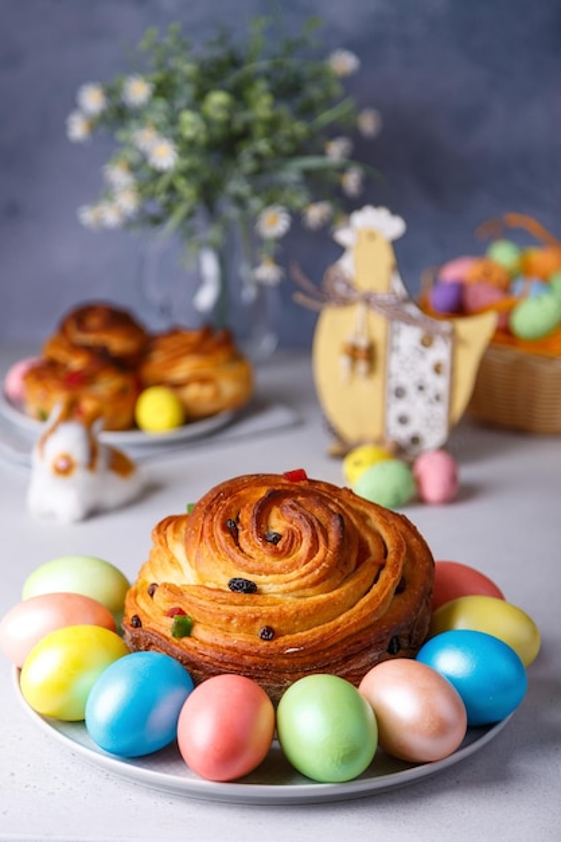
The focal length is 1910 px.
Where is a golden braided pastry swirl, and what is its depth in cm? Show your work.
Pixel: (287, 581)
Opposite edges: (128, 592), (432, 579)
Apparent size = sqrt((432 - 128)^2 + (592 - 579)^2) = 304 px
Actual size ≈ 15.0 cm
Distance = focal length * actual size / apparent size = 1910 * 15.0 / 304 = 94.2 cm
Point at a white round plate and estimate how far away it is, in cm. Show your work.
Pixel: (265, 776)
Opposite edges: (31, 716), (479, 748)
Apparent size = sqrt((479 - 31)^2 + (748 - 716)^2) = 449 px
Actual size ≈ 21.0 cm
Distance = focal length * actual size / apparent size = 1910 * 21.0 / 449 = 89.3 cm
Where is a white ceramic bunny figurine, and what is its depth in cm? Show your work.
Pixel: (78, 471)
Opposite edges: (34, 447), (132, 499)
Apparent size = sqrt((132 - 34)^2 + (499 - 447)^2) = 111 px
Actual size ≈ 7.2 cm
Distance = focal length * actual size / apparent size = 1910 * 7.2 / 111 = 123.9 cm
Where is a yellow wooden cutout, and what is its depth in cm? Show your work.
Pixel: (374, 347)
Opposite edges: (355, 213), (415, 449)
Apparent size = sqrt((415 - 355)^2 + (449 - 213)^2) = 244 px
Actual size ≈ 17.1 cm
Distance = focal length * actual size / apparent size = 1910 * 17.1 / 244 = 133.9 cm
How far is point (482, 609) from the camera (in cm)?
97.8
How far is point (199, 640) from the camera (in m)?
0.931
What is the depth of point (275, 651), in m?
0.920
